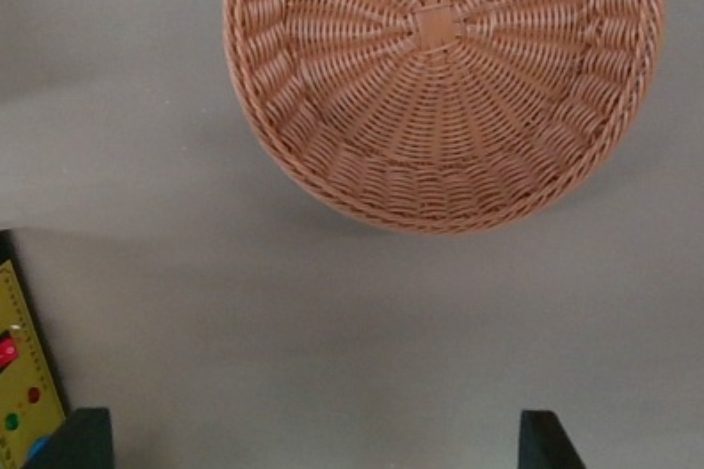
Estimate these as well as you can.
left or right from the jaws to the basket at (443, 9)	Right
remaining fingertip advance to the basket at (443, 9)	36 centimetres
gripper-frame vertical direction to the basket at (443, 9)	Up
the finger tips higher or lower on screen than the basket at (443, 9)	Lower
